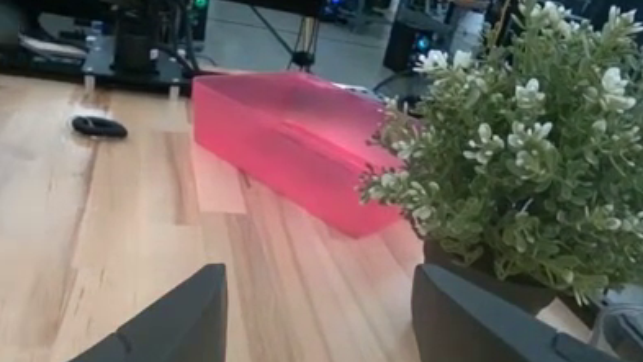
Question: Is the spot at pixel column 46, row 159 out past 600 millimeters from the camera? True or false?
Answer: False

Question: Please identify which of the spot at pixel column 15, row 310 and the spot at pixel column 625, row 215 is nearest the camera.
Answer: spot at pixel column 625, row 215

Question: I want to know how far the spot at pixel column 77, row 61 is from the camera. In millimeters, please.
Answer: 690

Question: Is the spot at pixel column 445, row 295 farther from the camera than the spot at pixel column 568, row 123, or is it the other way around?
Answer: spot at pixel column 568, row 123

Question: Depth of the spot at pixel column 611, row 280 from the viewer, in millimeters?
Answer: 270

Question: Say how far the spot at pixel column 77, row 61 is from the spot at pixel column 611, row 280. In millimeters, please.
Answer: 663

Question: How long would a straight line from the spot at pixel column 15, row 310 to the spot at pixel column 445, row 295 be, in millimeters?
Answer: 292

